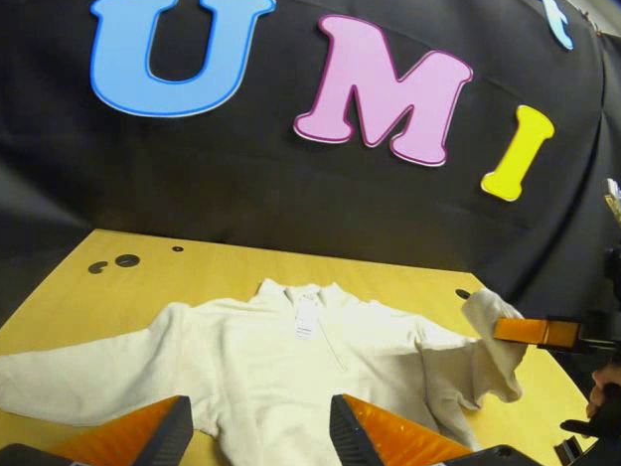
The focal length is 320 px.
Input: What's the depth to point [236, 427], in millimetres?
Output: Depth: 301 mm.
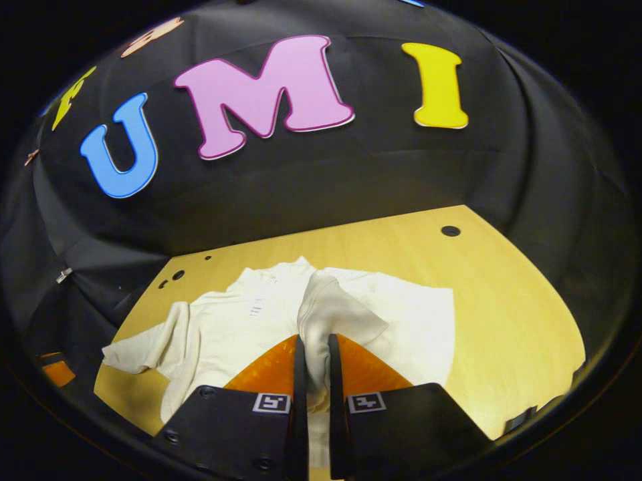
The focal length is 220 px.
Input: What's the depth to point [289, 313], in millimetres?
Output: Depth: 392 mm.
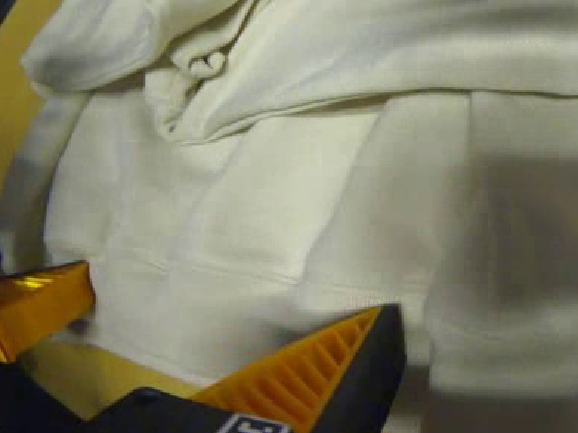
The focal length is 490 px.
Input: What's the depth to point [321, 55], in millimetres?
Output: Depth: 198 mm.
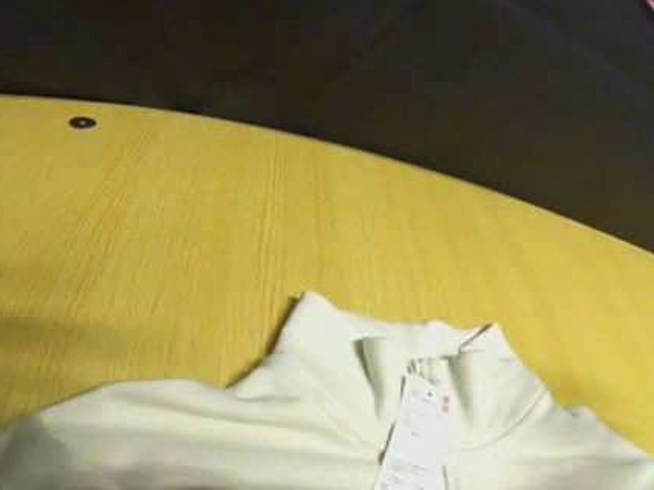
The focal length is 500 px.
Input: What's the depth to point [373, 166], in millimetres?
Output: Depth: 621 mm.
